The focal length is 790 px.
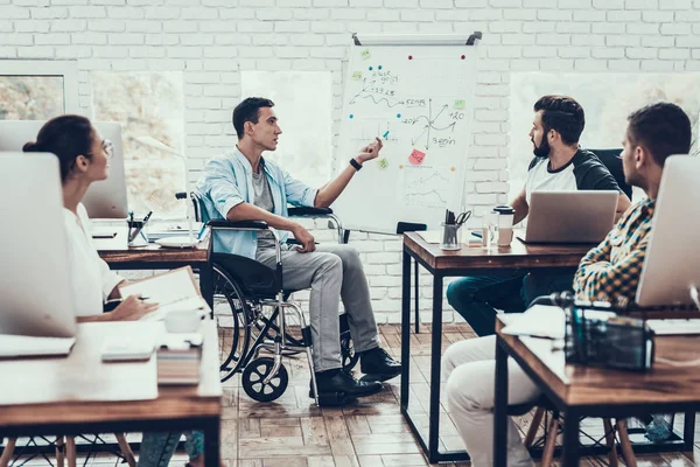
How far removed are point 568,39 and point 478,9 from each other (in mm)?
531

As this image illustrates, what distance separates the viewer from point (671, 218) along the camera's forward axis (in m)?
1.61

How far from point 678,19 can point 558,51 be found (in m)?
0.70

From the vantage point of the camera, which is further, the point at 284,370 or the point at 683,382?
the point at 284,370

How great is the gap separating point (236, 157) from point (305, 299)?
1302 millimetres

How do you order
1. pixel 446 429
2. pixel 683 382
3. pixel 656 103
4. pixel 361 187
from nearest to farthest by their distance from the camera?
pixel 683 382 < pixel 656 103 < pixel 446 429 < pixel 361 187

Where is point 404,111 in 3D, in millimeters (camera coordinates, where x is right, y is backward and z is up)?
(269, -3920, 604)

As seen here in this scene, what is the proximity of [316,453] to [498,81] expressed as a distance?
2472 millimetres

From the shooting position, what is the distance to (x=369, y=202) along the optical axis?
402 centimetres

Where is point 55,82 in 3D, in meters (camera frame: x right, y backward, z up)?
(-1.57, -4.21, 0.80)

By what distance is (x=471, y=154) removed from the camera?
4434 mm

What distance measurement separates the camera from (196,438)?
1.98 meters

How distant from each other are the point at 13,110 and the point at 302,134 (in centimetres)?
154

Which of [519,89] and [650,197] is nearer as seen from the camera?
[650,197]

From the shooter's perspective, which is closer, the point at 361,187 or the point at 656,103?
the point at 656,103

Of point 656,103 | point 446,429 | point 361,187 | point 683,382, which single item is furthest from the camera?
point 361,187

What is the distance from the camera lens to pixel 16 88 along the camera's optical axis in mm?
4184

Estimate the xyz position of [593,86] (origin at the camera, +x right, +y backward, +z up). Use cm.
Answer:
(137, -445, 82)

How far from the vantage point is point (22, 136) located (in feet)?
8.86

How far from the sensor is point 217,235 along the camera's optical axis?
130 inches

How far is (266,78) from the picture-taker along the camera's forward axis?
14.1 feet

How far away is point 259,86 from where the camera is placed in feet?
14.2

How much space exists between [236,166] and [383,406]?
1.19 m
